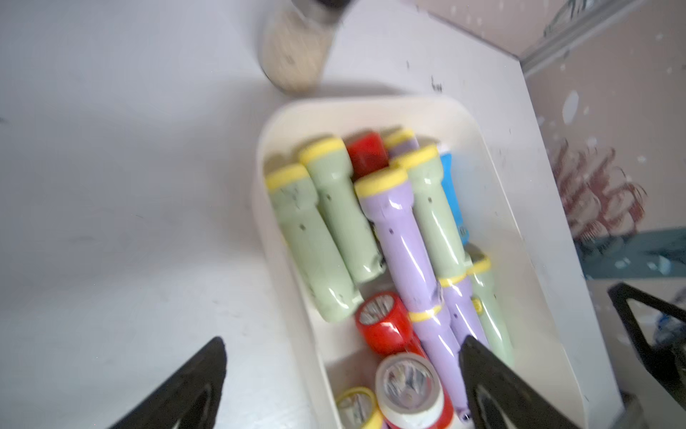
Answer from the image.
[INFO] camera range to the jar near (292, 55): 0.213 m
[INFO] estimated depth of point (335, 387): 0.212 m
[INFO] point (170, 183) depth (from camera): 0.183 m
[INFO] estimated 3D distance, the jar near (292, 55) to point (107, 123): 0.148 m
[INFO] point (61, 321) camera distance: 0.142 m
